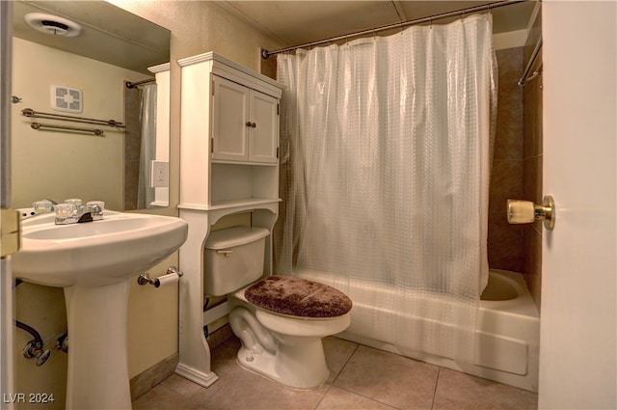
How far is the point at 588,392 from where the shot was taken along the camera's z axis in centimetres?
36

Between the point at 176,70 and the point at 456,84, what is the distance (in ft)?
4.61

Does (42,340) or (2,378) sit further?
(42,340)

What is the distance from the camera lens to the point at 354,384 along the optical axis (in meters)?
1.59

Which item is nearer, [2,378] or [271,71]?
[2,378]

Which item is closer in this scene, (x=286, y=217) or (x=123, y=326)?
(x=123, y=326)

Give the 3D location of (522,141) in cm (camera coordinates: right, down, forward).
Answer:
(146, -43, 214)

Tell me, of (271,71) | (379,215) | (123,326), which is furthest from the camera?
(271,71)

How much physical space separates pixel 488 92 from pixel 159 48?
1591 millimetres

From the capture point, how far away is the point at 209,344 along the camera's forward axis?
1.91 meters

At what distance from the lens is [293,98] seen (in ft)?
6.69

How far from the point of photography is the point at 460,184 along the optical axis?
159 cm

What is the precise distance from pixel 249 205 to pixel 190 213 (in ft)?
1.08

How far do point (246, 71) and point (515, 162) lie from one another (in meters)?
1.87

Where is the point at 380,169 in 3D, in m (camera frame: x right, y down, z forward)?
(0.41, -0.20, 1.78)

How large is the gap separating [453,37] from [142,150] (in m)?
1.63

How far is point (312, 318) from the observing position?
1.44 m

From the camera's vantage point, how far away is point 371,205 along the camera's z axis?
5.94 ft

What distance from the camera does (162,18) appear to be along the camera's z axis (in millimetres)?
1513

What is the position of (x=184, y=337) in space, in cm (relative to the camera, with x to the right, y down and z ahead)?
(-66, 70, 167)

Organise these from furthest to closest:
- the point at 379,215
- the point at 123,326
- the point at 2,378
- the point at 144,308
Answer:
1. the point at 379,215
2. the point at 144,308
3. the point at 123,326
4. the point at 2,378

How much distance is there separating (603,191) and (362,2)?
6.02 ft

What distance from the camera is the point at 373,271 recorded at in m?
1.87
